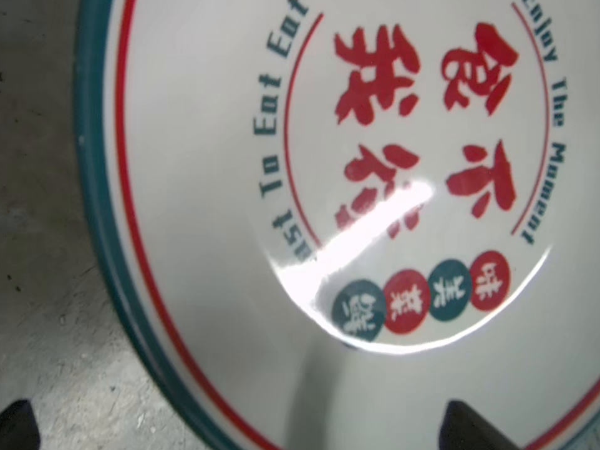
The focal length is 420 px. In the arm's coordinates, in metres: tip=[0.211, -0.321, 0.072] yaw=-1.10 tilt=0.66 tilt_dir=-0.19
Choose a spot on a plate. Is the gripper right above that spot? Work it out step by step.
Plate: pixel (393, 198)
Spot straight below the gripper: (225, 411)
Error right in the image ~ 0.052 m
Error up in the image ~ 0.047 m
Image right, in the arm's axes = (cos(yaw), sin(yaw)) = (cos(-1.10), sin(-1.10)) = (0.454, -0.891)
Image up, in the arm's axes = (-sin(yaw), cos(yaw)) = (0.891, 0.454)
Move = error right * image right + error up * image up = 0.052 * (0.454, -0.891) + 0.047 * (0.891, 0.454) = (0.065, -0.025) m
Goal = tip + move = (0.211, -0.321) + (0.065, -0.025) = (0.276, -0.346) m
Length of the move = sqrt(0.065**2 + (-0.025)**2) = 0.070 m
Lined up (within 0.02 m)? 0.070 >= 0.02, so no
